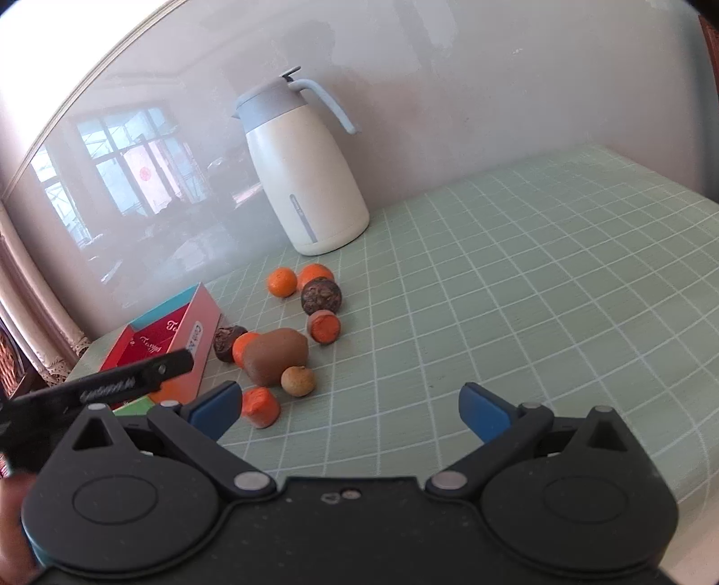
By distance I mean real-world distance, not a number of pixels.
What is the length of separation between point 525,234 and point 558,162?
0.249 m

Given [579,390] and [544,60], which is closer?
[579,390]

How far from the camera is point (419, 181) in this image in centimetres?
54.7

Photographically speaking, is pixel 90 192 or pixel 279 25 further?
pixel 90 192

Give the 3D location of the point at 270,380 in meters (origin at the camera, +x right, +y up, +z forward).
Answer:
(-0.069, -0.063, 0.275)

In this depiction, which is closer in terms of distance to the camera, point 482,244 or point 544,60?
point 482,244

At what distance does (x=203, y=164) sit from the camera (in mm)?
538

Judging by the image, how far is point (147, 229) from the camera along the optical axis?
60.8 cm

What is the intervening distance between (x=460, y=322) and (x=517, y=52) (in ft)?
1.680

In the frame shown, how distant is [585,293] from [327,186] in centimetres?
35.2

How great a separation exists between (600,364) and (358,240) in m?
0.374

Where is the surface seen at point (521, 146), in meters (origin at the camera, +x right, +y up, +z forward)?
(0.303, 0.286, 0.496)

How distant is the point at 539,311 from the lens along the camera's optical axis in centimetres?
23.5

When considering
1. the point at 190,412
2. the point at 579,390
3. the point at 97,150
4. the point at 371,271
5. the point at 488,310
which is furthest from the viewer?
the point at 97,150

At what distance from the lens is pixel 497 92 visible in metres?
0.450

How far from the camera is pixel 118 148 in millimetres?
507

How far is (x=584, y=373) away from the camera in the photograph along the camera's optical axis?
17.4 cm

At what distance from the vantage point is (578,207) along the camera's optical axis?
0.322 m

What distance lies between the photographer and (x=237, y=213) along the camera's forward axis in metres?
0.591

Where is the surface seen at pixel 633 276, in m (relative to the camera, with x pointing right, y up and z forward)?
(0.237, 0.024, 0.206)

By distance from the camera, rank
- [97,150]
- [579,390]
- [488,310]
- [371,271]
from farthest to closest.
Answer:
1. [97,150]
2. [371,271]
3. [488,310]
4. [579,390]

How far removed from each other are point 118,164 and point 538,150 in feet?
2.721

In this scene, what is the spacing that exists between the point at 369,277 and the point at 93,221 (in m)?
0.676
